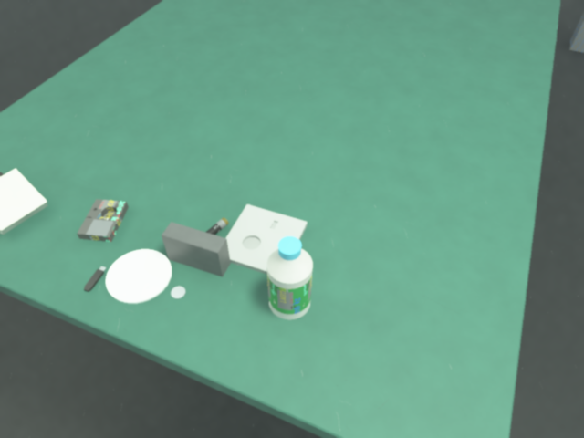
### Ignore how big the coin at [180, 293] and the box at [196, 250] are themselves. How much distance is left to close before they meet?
approx. 4 cm

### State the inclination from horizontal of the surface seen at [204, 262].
approx. 90°

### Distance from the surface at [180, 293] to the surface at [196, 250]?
approx. 7 cm

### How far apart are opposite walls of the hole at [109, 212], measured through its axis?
approx. 3 cm

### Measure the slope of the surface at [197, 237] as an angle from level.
approx. 0°

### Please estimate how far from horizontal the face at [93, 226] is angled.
approx. 0°

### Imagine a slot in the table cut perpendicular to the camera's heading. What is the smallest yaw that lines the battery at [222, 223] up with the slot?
approx. 51°

